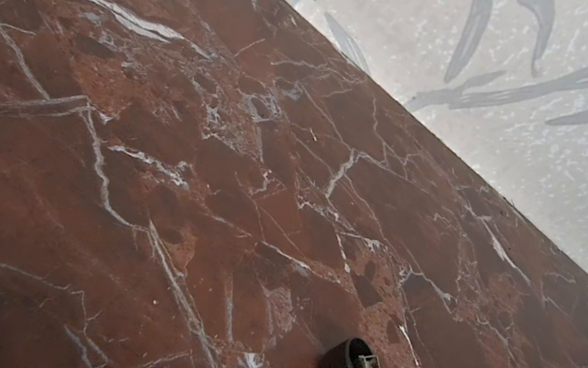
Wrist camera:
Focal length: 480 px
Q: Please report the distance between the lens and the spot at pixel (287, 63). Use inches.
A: 17.9 in
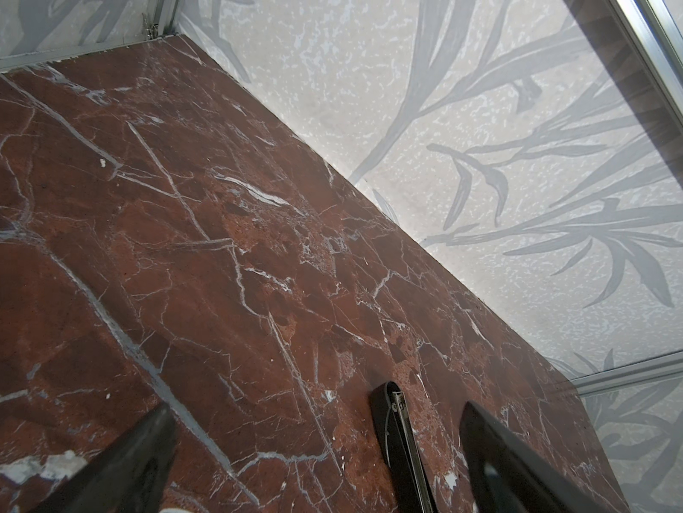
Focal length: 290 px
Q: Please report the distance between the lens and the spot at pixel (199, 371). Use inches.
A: 8.1 in
